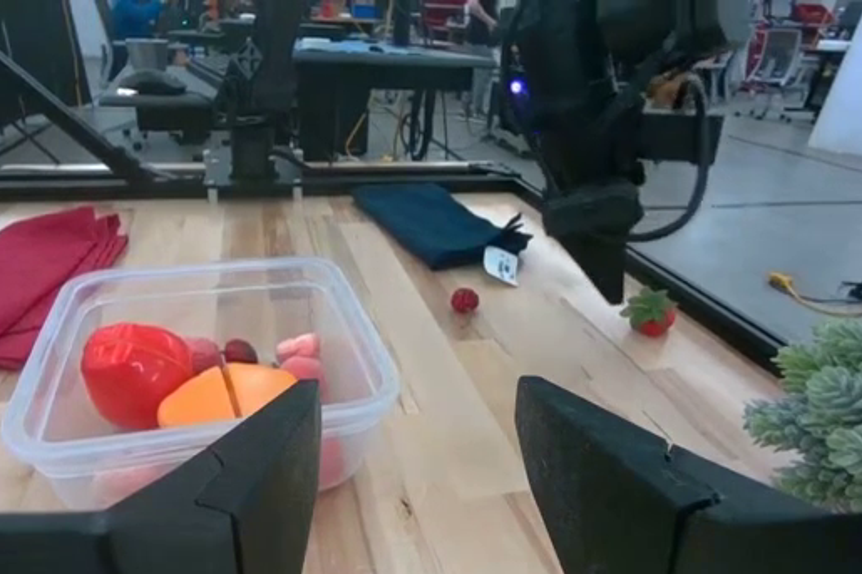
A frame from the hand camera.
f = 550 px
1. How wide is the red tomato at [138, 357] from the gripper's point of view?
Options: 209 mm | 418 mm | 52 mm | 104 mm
52 mm
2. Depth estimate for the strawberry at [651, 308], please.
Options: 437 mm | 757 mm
437 mm
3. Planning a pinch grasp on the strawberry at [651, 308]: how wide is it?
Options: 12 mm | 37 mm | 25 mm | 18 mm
37 mm
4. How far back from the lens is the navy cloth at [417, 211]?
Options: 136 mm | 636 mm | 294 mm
636 mm
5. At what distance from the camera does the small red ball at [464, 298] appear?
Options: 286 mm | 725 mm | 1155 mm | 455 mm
455 mm
